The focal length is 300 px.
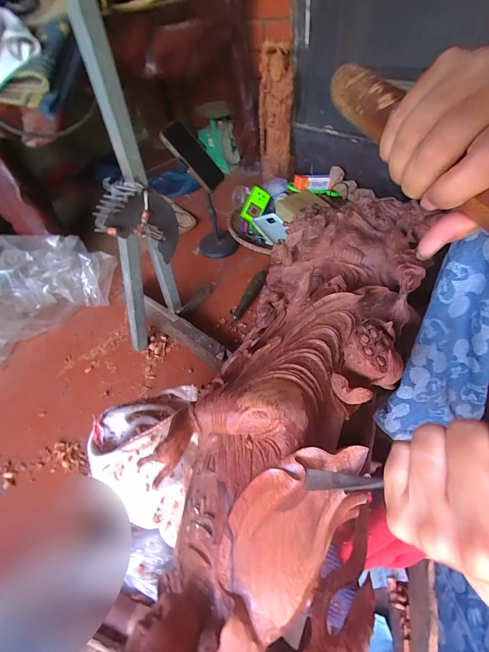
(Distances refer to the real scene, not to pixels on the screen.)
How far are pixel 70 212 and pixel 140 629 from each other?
1291mm

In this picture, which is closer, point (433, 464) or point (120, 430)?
point (433, 464)

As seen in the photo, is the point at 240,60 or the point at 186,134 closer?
the point at 186,134

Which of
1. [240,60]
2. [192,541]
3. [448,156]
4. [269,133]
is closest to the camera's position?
[448,156]

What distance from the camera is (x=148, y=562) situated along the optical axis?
34.7 centimetres

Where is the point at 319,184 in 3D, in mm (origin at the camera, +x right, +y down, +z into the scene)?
(229, -434, 918)

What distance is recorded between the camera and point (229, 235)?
2.799ft

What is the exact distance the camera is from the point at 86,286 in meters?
0.729

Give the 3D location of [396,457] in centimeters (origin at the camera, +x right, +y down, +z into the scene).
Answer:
(7.8, 6.8, 15.5)

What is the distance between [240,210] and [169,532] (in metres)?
0.818

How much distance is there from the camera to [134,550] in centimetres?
35.3

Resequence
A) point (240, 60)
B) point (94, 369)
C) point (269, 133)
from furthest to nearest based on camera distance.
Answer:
point (269, 133) > point (240, 60) > point (94, 369)

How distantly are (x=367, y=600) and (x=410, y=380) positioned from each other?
0.187 m

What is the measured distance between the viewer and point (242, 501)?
20.6 cm

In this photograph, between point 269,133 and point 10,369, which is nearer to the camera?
point 10,369

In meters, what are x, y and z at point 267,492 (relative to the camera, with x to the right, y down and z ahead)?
(0.016, 0.114, 0.205)

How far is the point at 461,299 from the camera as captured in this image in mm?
265

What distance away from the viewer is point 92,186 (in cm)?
110.7

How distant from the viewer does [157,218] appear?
48.0 centimetres

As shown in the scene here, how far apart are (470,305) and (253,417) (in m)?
0.213

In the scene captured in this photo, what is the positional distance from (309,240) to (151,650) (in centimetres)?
46.3

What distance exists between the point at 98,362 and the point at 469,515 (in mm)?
663

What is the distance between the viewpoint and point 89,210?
1.154 m
